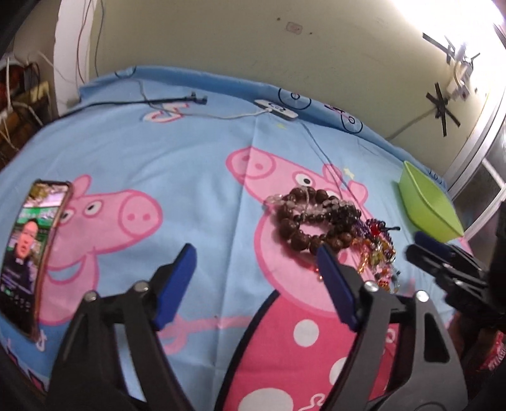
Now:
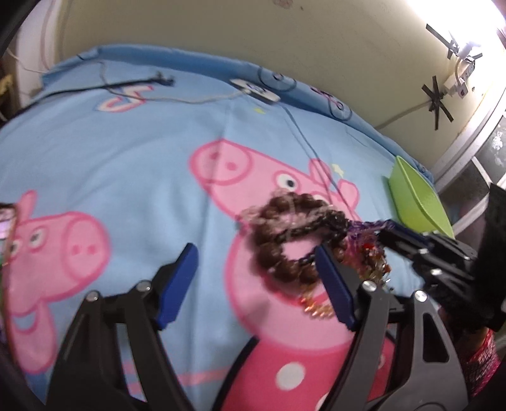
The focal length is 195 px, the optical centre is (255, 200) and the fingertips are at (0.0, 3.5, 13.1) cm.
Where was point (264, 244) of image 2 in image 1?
[285, 219]
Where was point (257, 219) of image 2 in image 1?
[279, 201]
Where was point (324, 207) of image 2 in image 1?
[336, 201]
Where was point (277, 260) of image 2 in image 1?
[295, 231]
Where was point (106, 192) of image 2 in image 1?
[158, 179]
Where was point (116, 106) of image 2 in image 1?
[160, 118]
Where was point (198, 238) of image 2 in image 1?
[234, 214]
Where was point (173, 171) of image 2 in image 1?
[213, 168]
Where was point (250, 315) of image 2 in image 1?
[273, 272]
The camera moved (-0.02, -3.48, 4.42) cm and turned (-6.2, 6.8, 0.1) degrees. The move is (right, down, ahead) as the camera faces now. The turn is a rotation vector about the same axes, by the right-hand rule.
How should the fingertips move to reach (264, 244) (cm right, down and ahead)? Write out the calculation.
Match in image 1: (285, 219)
Lens distortion: small
Without the rotation = (285, 219) rotated by (6.2, -6.8, -0.1) degrees = (262, 198)
Parallax in y = 198 - 244 = -46 px
Pixels from centre = 198 - 200 = -2 px
Depth = (focal length * move down - pixels from centre * move ahead) / parallax = (195 * (-3.48) - (-2) * 4.42) / (-46) = (-678.6 - (-8.84)) / (-46) = -669.76 / (-46) = 14.6 cm
Right of the camera = (x - centre x) * depth / focal length = (264 - 255) * 14.6 / 195 = 0.7 cm
Down from the camera = (y - centre y) * depth / focal length = (244 - 200) * 14.6 / 195 = 3.3 cm
From the fingertips = (right, down, depth) - fingertips = (0.7, 3.3, 14.6) - (0.0, 3.5, 13.1) = (0.7, -0.2, 1.5) cm
If I closed now, would that point be between the fingertips? no
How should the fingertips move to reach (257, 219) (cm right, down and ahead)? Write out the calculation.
Match in image 1: (279, 201)
Lens distortion: small
Without the rotation = (279, 201) rotated by (6.2, -6.8, -0.1) degrees = (256, 180)
Parallax in y = 180 - 219 = -39 px
Pixels from centre = 180 - 200 = -20 px
Depth = (focal length * move down - pixels from centre * move ahead) / parallax = (195 * (-3.48) - (-20) * 4.42) / (-39) = (-678.6 - (-88.4)) / (-39) = -590.2 / (-39) = 15.1 cm
Right of the camera = (x - centre x) * depth / focal length = (257 - 255) * 15.1 / 195 = 0.2 cm
Down from the camera = (y - centre y) * depth / focal length = (219 - 200) * 15.1 / 195 = 1.5 cm
From the fingertips = (right, down, depth) - fingertips = (0.2, 1.5, 15.1) - (0.0, 3.5, 13.1) = (0.2, -2.0, 2.0) cm
If I closed now, would that point be between the fingertips? no
